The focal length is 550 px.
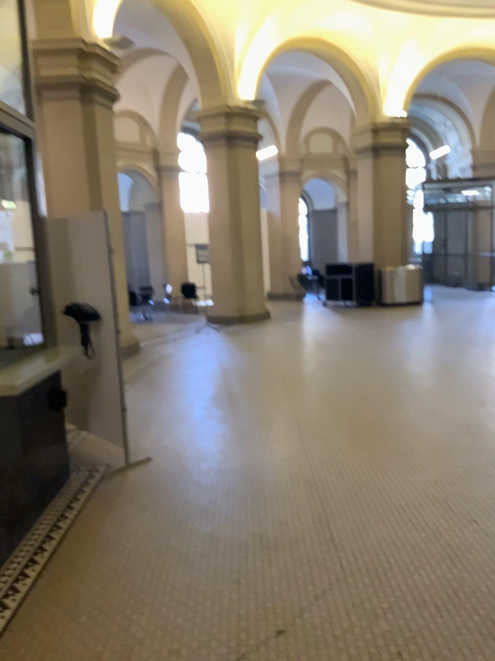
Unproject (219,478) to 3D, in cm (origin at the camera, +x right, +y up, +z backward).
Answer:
(-19, -107, -383)

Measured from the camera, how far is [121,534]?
3.12 meters

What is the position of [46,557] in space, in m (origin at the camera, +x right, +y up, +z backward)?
(-1.06, -1.24, -2.93)

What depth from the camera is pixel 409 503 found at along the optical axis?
3316 mm

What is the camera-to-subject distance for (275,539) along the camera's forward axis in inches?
117

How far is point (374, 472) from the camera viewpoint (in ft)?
12.4

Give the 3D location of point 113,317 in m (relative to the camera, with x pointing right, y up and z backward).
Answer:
(-1.02, 0.04, -4.26)

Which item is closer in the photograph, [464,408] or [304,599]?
[304,599]

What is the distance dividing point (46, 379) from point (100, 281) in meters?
0.84

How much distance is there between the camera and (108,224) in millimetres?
4125

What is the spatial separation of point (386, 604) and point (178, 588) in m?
0.95

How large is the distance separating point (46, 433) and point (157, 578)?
1438 millimetres

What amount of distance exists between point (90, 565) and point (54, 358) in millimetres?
1448

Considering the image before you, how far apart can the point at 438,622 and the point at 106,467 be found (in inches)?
102

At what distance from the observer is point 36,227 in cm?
438

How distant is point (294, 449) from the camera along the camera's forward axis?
4273 mm

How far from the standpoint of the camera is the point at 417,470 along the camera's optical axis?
12.4ft

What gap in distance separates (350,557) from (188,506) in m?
1.10

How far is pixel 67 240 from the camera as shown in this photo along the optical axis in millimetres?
4535
